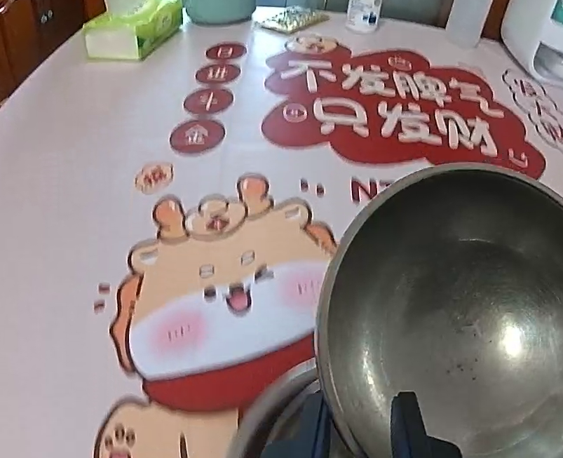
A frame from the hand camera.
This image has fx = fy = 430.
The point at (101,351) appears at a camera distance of 11 inches.
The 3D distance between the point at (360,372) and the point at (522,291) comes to 3 inches.
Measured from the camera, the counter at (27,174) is 15 inches away.
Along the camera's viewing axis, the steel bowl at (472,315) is 5 inches out.
